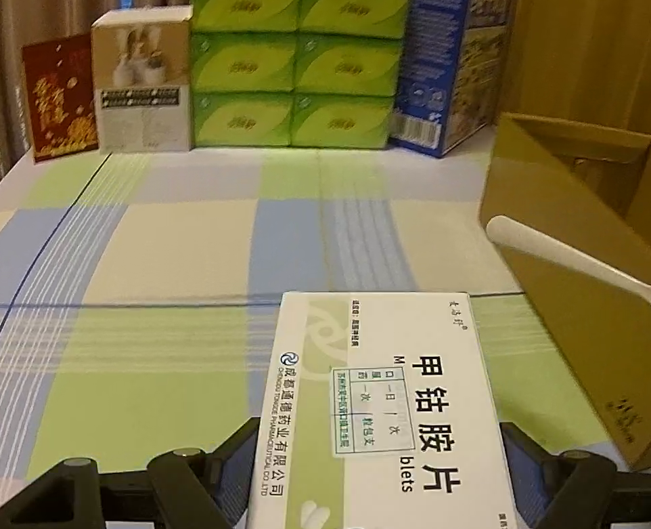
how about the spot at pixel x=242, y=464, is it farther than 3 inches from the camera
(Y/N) Y.
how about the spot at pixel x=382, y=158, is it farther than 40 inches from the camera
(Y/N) N.
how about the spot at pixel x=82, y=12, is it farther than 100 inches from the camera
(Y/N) N.
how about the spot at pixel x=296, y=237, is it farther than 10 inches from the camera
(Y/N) Y.
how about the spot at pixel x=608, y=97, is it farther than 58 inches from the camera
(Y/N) N.
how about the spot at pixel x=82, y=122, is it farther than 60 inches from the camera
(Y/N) N.
